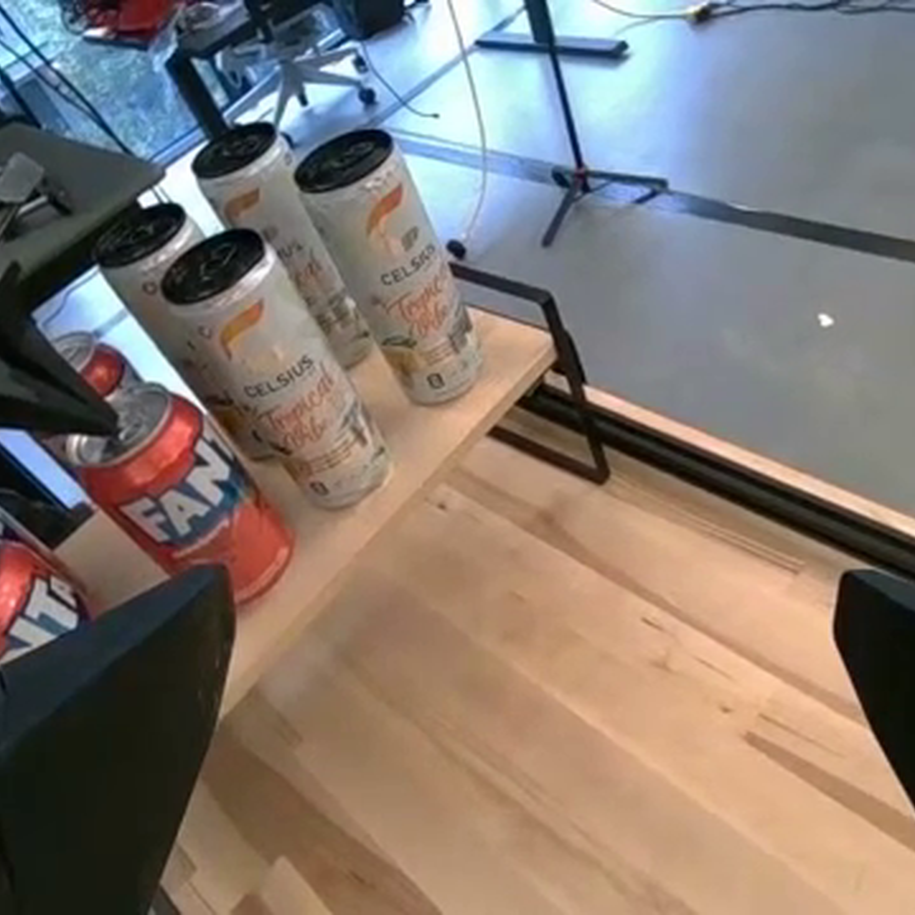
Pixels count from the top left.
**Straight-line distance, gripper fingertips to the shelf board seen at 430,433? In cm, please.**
38.9 centimeters

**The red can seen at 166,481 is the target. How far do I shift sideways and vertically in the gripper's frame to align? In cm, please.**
15.3 centimeters left; 8.5 centimeters down

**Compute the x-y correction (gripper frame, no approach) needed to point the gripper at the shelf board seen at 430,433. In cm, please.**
3.9 centimeters left; 10.4 centimeters down

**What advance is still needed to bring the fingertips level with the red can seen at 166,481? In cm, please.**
25.1 centimeters

